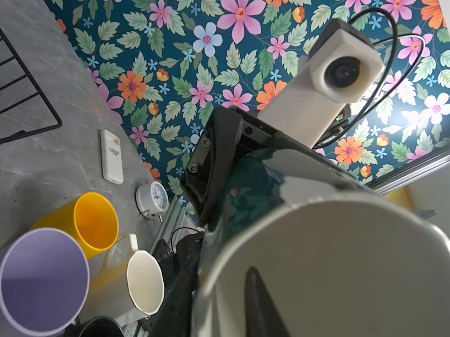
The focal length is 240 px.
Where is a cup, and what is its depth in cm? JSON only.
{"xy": [85, 218], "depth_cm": 37.5}
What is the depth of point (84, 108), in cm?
60.1
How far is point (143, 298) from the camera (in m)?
0.35
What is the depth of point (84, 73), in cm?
67.9
